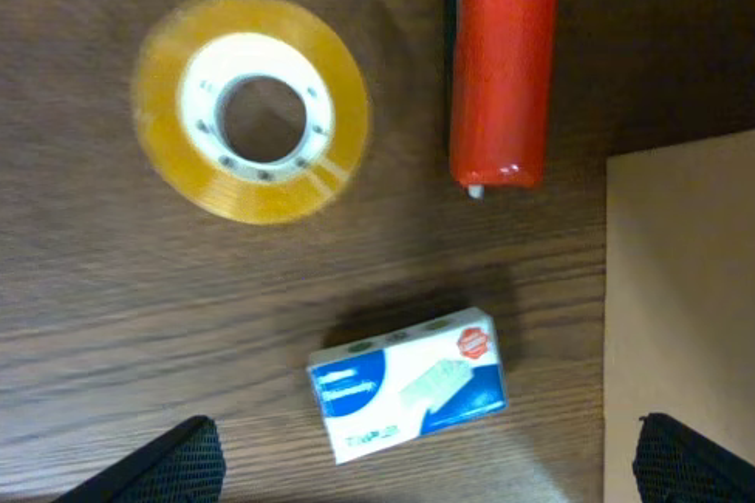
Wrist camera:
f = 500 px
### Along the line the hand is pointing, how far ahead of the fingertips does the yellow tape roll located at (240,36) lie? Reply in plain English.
2.4 in in the pointing direction.

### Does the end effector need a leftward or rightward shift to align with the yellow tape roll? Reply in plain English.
Left, no doubt.

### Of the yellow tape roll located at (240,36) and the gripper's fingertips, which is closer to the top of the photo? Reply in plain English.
The yellow tape roll located at (240,36) is closer to the top edge than the gripper's fingertips.

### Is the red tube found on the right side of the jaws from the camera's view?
yep

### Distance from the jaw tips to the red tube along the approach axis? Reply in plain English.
The red tube: 2.2 in.

